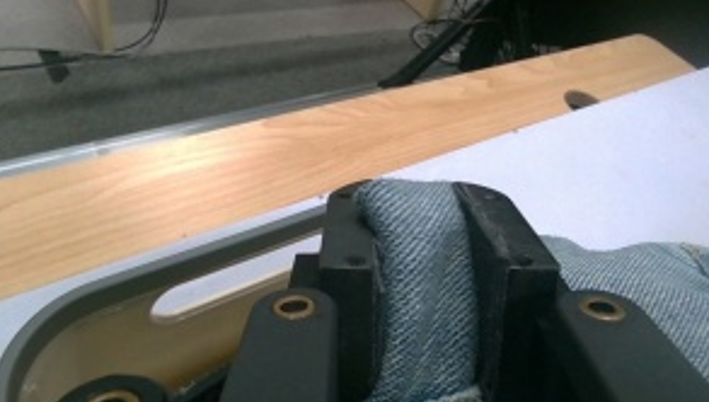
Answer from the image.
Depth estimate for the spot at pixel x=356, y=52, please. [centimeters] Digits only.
177.1
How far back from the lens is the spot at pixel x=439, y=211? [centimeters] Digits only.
9.6
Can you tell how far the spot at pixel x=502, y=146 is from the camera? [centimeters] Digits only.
44.1
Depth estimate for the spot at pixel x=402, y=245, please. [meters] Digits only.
0.092
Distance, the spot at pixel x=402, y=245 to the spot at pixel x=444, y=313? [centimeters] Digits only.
1.4
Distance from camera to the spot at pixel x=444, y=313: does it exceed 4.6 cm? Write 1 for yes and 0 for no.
1
